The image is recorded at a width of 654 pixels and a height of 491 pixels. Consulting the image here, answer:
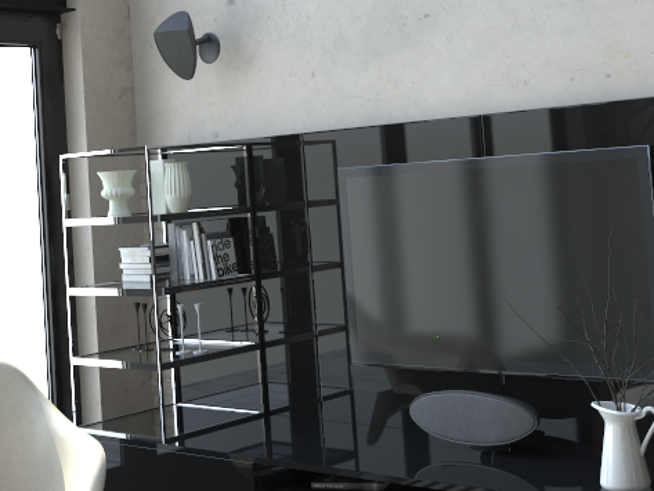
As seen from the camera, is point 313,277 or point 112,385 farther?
point 112,385

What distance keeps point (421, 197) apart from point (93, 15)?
2001 mm

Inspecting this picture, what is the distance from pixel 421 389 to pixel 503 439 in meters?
0.58

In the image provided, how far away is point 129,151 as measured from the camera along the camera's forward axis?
16.1 ft

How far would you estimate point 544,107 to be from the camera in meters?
4.42

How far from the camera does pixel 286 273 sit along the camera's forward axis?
5.18 m

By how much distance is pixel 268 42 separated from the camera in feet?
17.3

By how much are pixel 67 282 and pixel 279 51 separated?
4.38 ft

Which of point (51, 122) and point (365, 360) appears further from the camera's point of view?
point (51, 122)

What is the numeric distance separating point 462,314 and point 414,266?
0.27m

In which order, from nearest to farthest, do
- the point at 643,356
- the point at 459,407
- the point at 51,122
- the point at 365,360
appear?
the point at 643,356
the point at 459,407
the point at 365,360
the point at 51,122

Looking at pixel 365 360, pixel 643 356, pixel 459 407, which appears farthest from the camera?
pixel 365 360

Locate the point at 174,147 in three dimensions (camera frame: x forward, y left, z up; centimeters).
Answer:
(493, 62, 40)

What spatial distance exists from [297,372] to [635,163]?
179 cm

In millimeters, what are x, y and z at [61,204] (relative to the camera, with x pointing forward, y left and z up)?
(5692, 1239, 192)

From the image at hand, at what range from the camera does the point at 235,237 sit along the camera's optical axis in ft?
17.6

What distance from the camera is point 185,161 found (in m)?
5.53

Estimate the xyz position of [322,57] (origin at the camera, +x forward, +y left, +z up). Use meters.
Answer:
(5.07, 0.02, 0.78)

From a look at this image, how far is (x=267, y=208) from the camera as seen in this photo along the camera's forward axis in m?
5.23

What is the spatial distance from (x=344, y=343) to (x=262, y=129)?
3.32 feet

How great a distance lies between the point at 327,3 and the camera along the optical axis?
5033 mm

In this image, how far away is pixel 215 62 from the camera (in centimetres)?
549
